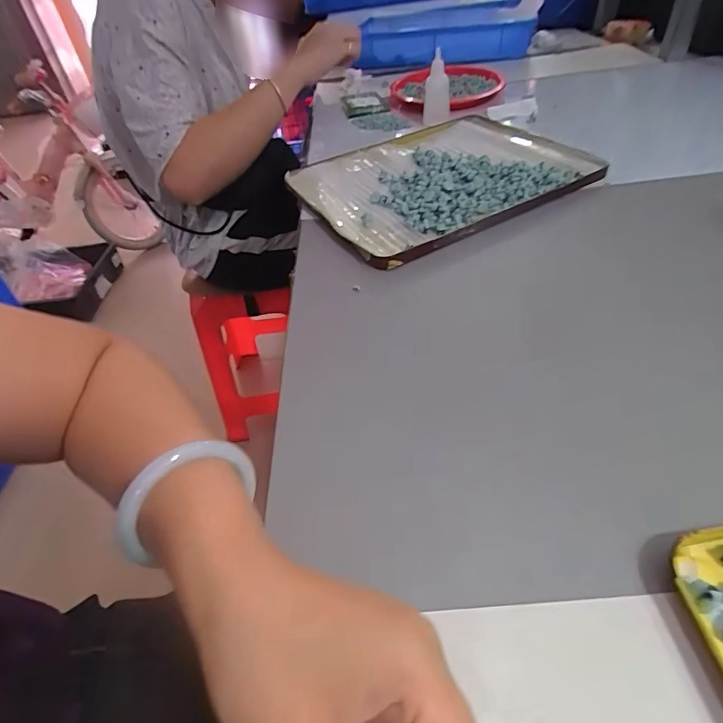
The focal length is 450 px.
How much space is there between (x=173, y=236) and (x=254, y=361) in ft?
2.094

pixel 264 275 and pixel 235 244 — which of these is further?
pixel 264 275

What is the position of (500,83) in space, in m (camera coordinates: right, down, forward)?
(0.220, -0.439, 0.716)

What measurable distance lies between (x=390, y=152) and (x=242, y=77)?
1.534 ft

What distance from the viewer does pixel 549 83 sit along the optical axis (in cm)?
84.6

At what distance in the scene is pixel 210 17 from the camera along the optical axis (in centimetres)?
73.3

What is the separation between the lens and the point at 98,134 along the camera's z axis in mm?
1971

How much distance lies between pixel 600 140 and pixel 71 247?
2196mm

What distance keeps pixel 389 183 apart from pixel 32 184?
7.231ft

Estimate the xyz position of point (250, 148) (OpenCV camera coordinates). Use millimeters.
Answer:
(-169, -325, 691)

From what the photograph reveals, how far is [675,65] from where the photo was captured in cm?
77.6

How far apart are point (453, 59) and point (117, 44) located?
611mm

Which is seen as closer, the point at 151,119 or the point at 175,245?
the point at 151,119

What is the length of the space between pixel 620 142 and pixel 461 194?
64.5 centimetres

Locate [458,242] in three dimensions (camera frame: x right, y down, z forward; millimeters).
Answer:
(92, -114, 432)

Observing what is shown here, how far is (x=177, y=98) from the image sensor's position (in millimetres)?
620

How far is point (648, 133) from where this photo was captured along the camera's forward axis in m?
0.865

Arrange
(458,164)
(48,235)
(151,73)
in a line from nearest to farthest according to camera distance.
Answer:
(458,164)
(151,73)
(48,235)

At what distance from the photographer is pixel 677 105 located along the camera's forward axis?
2.658 ft

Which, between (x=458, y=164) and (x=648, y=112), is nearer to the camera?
(x=458, y=164)

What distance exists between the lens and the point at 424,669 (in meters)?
0.132

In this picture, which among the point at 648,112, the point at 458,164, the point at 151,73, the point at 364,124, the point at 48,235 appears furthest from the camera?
the point at 48,235

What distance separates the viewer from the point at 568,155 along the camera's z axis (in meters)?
0.525
